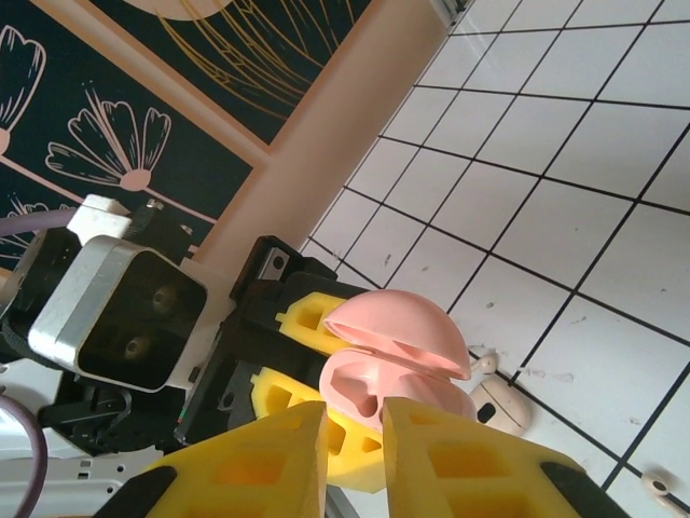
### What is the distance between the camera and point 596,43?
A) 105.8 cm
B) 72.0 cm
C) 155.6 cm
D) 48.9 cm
D)

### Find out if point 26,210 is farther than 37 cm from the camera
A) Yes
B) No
A)

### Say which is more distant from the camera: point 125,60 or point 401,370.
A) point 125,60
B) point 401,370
A)

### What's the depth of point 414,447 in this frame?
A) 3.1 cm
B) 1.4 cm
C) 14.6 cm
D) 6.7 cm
D)

